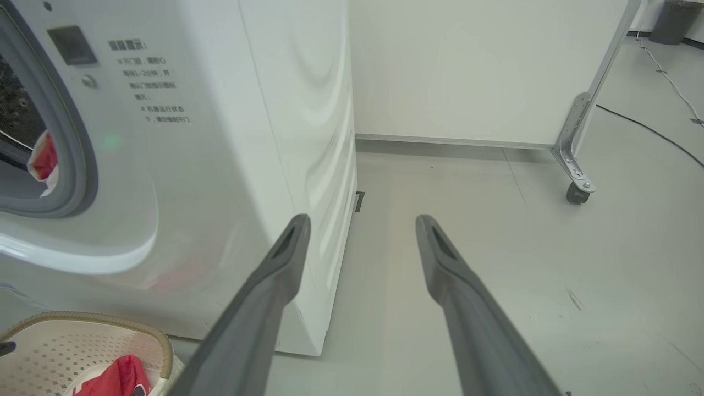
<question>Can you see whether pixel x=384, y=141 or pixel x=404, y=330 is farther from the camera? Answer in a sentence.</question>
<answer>Pixel x=384, y=141 sits farther back.</answer>
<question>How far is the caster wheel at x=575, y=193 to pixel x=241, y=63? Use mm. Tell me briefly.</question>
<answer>Roughly 831 mm.</answer>
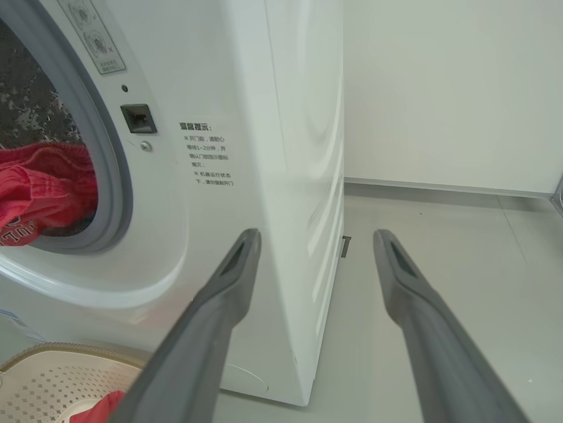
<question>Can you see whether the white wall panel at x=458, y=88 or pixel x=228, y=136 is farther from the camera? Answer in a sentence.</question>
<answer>The white wall panel at x=458, y=88 sits farther back.</answer>
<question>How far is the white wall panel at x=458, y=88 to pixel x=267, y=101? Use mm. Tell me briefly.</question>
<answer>Roughly 667 mm.</answer>
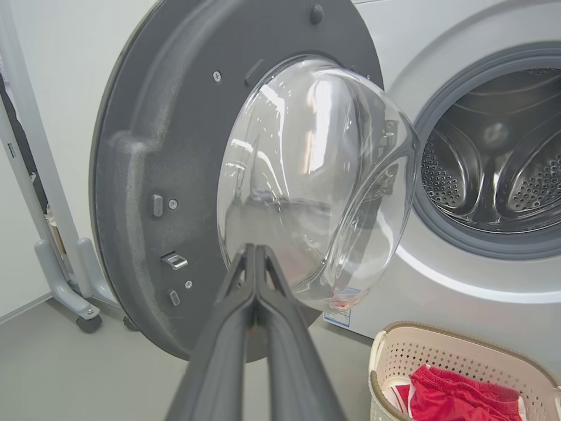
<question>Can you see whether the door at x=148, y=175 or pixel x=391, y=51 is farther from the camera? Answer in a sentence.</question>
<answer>Pixel x=391, y=51 sits farther back.</answer>
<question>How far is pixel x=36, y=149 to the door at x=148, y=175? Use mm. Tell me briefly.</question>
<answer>Roughly 741 mm.</answer>
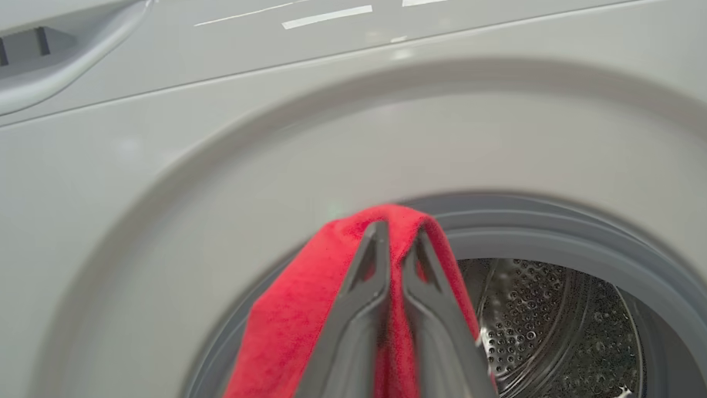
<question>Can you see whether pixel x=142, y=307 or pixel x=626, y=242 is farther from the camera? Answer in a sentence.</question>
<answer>Pixel x=142, y=307 sits farther back.</answer>
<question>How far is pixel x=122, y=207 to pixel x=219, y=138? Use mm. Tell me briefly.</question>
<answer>Roughly 50 mm.</answer>
